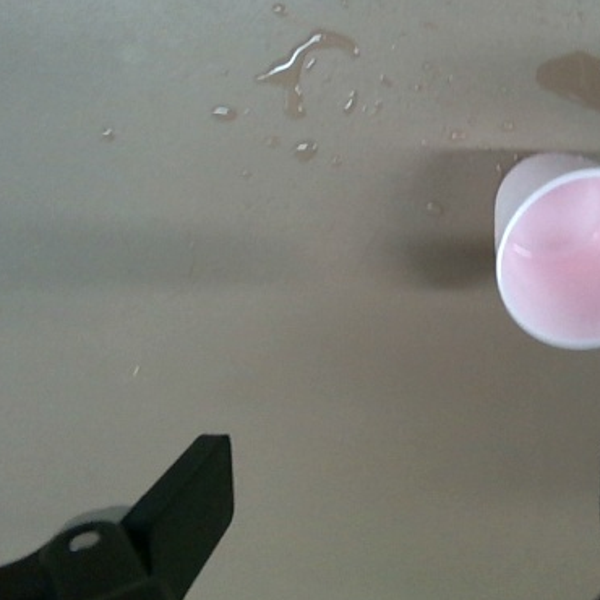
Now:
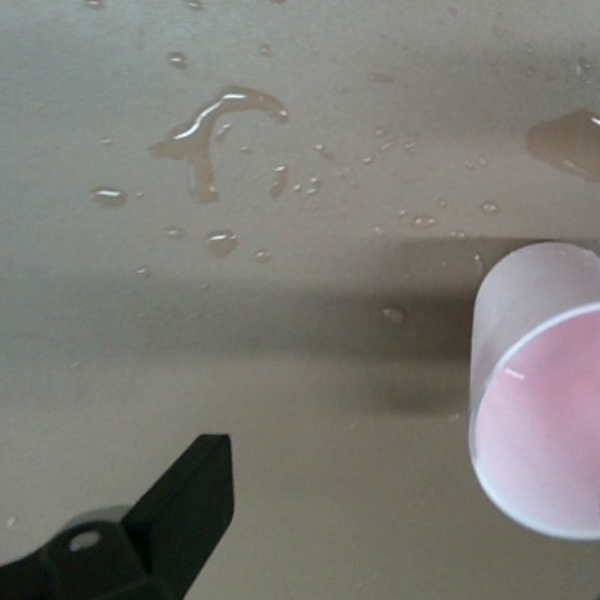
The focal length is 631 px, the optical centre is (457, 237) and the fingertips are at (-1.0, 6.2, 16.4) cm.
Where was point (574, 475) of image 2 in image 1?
[570, 315]
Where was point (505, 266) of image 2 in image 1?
[519, 169]
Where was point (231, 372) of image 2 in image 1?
[309, 253]
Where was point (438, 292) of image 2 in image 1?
[468, 192]
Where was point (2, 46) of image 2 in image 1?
out of view
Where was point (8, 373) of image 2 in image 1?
[140, 252]
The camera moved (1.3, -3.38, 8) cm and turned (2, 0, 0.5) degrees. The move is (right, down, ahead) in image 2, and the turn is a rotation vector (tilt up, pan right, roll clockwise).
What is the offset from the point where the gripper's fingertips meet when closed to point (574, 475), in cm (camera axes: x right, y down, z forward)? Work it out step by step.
Same point in image 1: (570, 315)
Lens distortion: small
Corrected for the turn = (570, 315) rotated by (-2, 0, -0.5) degrees = (571, 336)
Shift in y = 336 − 475 = -139 px
Pixels from centre = 336 − 237 = 99 px
Depth = (focal length × move down − pixels from centre × move ahead) / shift = (631 × (-3.38) − 99 × 8) / (-139) = (-2132.78 − 792) / (-139) = -2924.78 / (-139) = 21.0 cm
Right of the camera = (x − centre x) × depth / focal length = (574 − 457) × 21.0 / 631 = 3.9 cm
Down from the camera = (y − centre y) × depth / focal length = (475 − 237) × 21.0 / 631 = 7.9 cm
From the fingertips = (right, down, depth) − fingertips = (3.9, 7.9, 21.0) − (-1.0, 6.2, 16.4) = (4.9, 1.7, 4.6) cm
Would closing now pinch that exact spot? no
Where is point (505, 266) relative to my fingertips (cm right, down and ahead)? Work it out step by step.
Same point in image 1: (519, 169)
Lens distortion: small
Corrected for the turn = (519, 169) rotated by (-2, 0, -0.5) degrees = (518, 191)
Shift in y = 191 − 266 = -75 px
Pixels from centre = 191 − 237 = -46 px
Depth = (focal length × move down − pixels from centre × move ahead) / shift = (631 × (-3.38) − (-46) × 8) / (-75) = (-2132.78 − (-368)) / (-75) = -1764.78 / (-75) = 23.5 cm
Right of the camera = (x − centre x) × depth / focal length = (505 − 457) × 23.5 / 631 = 1.8 cm
Down from the camera = (y − centre y) × depth / focal length = (266 − 237) × 23.5 / 631 = 1.1 cm
From the fingertips = (right, down, depth) − fingertips = (1.8, 1.1, 23.5) − (-1.0, 6.2, 16.4) = (2.8, -5.1, 7.1) cm
Would closing now pinch that exact spot? no
